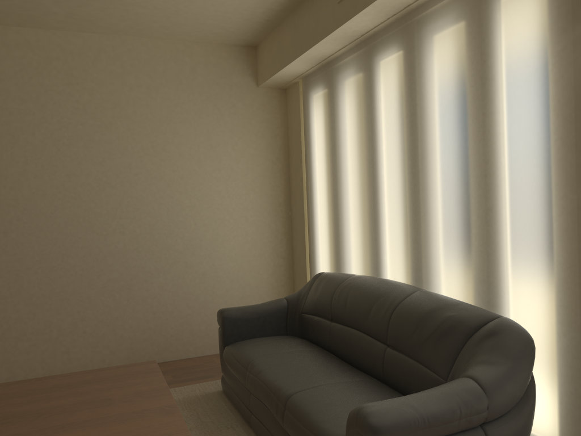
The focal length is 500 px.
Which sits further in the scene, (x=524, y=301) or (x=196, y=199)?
(x=196, y=199)

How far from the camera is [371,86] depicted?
3581 millimetres

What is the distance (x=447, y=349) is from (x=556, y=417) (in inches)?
21.8

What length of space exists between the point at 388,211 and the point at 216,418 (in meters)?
1.82

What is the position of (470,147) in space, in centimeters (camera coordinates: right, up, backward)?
(97, 38, -270)

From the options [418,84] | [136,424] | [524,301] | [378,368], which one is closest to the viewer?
[136,424]

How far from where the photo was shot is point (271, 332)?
152 inches

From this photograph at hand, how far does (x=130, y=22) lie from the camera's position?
423 cm

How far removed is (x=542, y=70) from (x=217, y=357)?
3.68 m

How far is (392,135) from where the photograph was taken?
3373mm

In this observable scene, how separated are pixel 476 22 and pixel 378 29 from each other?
0.95 m

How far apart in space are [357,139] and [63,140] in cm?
254

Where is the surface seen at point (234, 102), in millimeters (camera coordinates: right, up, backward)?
(-548, 1133, -4936)

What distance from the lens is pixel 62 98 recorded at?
4359 mm

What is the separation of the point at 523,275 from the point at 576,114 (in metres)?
0.77

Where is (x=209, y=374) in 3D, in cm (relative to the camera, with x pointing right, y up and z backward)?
(-69, -134, -430)

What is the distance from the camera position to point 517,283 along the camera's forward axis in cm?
244

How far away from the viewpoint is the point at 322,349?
335 cm

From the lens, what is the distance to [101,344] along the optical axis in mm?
4496

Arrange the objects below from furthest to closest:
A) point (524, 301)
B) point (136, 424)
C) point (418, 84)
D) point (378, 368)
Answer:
point (418, 84), point (378, 368), point (524, 301), point (136, 424)

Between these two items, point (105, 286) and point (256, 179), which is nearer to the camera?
point (105, 286)

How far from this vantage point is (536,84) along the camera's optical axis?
2.29m
